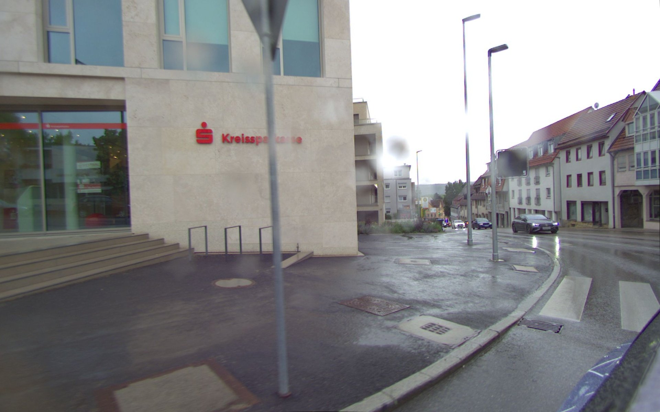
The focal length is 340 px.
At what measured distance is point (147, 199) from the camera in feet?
30.1

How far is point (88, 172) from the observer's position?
38.5m

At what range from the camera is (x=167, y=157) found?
921 centimetres

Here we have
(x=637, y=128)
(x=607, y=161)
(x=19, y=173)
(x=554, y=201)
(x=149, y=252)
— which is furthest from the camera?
(x=554, y=201)

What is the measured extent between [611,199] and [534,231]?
13059mm

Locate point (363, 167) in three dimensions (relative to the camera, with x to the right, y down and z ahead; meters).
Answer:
(4.73, -4.22, 42.58)

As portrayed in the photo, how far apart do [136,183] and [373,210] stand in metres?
35.2

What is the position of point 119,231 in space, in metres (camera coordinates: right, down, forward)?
(-5.66, 0.79, 9.39)

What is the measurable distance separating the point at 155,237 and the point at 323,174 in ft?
16.2

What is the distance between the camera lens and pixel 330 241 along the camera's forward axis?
1040 cm

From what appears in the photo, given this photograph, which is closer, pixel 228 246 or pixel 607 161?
pixel 228 246

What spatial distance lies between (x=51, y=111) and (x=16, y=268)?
21.2 feet

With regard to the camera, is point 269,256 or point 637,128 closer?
point 269,256

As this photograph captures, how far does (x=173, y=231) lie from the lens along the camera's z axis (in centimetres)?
931

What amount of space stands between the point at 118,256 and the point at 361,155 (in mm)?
34258

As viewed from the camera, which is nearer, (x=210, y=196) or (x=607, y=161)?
(x=210, y=196)

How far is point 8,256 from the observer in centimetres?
576

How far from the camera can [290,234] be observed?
10.1 meters

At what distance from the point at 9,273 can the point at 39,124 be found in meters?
5.68

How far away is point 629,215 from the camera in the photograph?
1239 inches

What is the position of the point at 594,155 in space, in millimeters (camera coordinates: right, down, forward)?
(27099, -4502, 34416)

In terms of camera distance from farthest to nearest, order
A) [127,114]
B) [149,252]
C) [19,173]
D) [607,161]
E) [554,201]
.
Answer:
[554,201], [19,173], [607,161], [127,114], [149,252]

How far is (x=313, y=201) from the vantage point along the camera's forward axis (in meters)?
10.3
